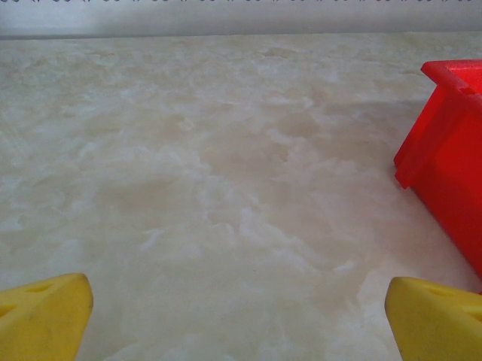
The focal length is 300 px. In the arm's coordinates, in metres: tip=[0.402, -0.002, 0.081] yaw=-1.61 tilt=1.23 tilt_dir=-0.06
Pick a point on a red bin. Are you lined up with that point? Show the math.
Red bin: at (437, 159)
Going straight down, the gripper lands at: (230, 352)
Offset right in the image ≈ 0.125 m
Offset up in the image ≈ 0.100 m
Image right, in the arm's axes = (cos(yaw), sin(yaw)) = (cos(-1.61), sin(-1.61)) = (-0.039, -0.999)
Image up, in the arm's axes = (-sin(yaw), cos(yaw)) = (0.999, -0.039)
Move = offset right * image right + offset up * image up = 0.125 * (-0.039, -0.999) + 0.100 * (0.999, -0.039) = (0.095, -0.129) m
New position = tip + move = (0.402, -0.002) + (0.095, -0.129) = (0.497, -0.131) m
Distance to move = sqrt(0.095^2 + (-0.129)^2) = 0.160 m
Lined up (within 0.02 m)? 0.160 >= 0.02, so no
